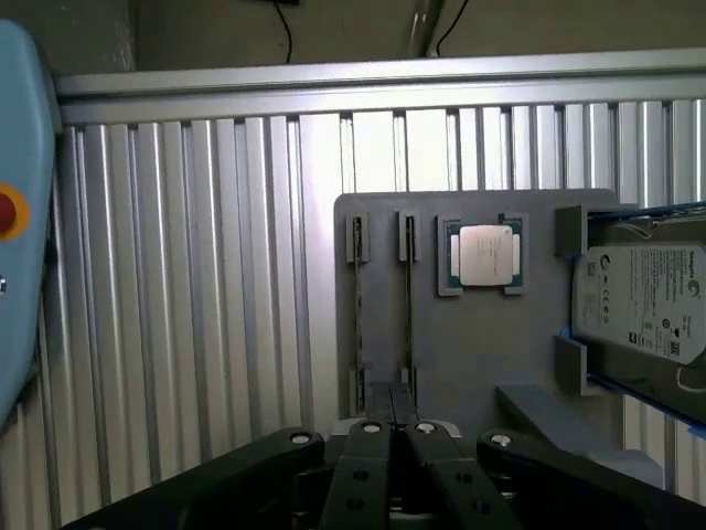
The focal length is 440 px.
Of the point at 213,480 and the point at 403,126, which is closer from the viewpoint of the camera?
the point at 213,480

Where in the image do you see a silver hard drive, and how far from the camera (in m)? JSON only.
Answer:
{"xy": [646, 297], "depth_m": 0.235}

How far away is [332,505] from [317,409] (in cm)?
26.4

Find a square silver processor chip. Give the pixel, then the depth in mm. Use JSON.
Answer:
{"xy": [485, 254], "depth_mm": 304}

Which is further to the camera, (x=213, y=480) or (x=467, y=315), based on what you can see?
(x=467, y=315)

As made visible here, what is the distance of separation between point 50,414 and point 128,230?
0.512 feet

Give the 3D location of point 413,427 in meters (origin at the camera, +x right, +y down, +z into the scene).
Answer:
(0.016, 0.041, 0.111)

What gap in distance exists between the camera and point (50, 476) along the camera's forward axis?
33.3 cm

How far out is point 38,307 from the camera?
0.979 ft

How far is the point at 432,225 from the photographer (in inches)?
12.48

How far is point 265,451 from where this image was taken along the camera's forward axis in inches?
3.77

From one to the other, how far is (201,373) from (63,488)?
5.55 inches

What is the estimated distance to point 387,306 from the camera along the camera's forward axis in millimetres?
320

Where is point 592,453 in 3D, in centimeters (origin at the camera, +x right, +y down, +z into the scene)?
(11.0, 8.4, 19.6)

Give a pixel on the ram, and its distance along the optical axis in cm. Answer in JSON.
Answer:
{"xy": [408, 293], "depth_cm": 31.6}

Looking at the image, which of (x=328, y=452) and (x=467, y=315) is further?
(x=467, y=315)

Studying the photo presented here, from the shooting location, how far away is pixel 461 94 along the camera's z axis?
32.2 centimetres

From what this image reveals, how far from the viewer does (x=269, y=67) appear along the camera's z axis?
0.320 meters

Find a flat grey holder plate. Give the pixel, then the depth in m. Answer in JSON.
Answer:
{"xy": [462, 364], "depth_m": 0.320}

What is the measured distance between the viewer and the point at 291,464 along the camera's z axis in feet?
0.315

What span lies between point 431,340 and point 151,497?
0.260 metres
